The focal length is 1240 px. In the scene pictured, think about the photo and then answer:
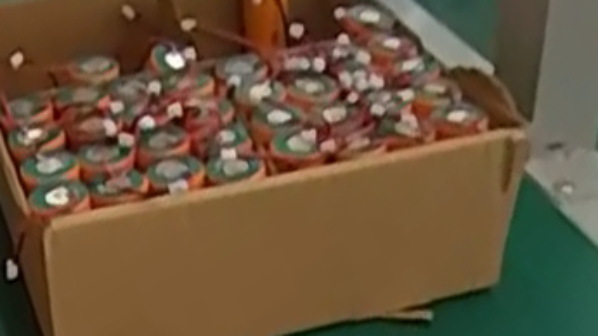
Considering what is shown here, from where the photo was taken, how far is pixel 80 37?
567 millimetres

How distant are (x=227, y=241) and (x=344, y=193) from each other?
0.04 metres

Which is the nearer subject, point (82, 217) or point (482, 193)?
point (82, 217)

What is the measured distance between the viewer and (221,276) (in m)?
0.45

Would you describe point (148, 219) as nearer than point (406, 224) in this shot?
Yes

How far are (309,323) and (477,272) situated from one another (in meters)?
0.07

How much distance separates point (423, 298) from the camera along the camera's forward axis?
1.595 feet

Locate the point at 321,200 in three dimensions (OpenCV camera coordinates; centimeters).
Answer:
(0.8, 1.1, 44.5)

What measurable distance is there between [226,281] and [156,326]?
1.17 inches

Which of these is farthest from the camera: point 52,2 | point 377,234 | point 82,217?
point 52,2

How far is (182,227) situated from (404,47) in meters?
0.14

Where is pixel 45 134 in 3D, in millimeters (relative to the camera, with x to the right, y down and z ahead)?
(-93, -12, 452)

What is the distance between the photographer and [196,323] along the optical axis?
17.80 inches

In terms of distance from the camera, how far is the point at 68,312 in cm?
42.6

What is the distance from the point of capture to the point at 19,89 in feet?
1.57

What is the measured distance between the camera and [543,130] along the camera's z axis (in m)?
0.57

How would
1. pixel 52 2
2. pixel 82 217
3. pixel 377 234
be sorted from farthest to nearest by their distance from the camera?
1. pixel 52 2
2. pixel 377 234
3. pixel 82 217

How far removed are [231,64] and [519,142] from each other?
0.12 metres

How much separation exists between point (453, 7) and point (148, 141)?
17.71 inches

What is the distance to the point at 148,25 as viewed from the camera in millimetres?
567

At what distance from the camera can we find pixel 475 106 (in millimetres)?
480

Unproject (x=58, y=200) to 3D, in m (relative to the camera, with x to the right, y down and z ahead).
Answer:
(-0.083, 0.011, 0.424)

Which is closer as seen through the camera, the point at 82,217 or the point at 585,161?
the point at 82,217
